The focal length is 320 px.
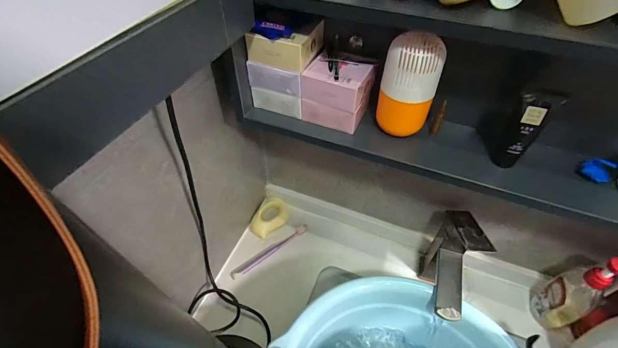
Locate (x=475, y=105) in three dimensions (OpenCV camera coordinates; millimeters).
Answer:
(231, -94, 442)

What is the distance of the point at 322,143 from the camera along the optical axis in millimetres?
454

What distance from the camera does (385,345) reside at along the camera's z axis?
1.937ft

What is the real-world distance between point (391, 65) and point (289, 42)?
12.5 centimetres

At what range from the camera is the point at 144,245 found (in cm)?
41.4

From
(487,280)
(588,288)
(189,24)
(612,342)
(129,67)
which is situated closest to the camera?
(129,67)

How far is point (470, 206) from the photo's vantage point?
23.19 inches

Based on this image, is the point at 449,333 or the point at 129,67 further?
the point at 449,333

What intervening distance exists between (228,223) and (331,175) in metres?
0.23

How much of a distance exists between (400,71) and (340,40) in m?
0.11

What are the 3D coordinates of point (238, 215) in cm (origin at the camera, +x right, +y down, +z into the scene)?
(-14.8, 8.7, 67.4)

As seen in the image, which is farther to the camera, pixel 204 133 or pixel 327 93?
pixel 204 133

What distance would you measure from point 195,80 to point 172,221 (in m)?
0.20

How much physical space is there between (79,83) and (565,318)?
740mm

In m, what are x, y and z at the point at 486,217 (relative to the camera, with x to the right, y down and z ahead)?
(0.331, 0.081, 0.595)

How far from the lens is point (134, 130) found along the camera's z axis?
0.34 meters

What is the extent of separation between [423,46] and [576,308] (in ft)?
1.70

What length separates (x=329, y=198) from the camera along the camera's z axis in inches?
27.89

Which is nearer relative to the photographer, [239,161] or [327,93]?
[327,93]

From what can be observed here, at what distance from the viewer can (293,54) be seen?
38.6 cm

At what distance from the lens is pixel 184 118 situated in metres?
0.41

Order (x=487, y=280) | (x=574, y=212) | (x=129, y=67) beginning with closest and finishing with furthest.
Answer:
(x=129, y=67)
(x=574, y=212)
(x=487, y=280)

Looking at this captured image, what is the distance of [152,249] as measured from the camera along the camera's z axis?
1.421ft
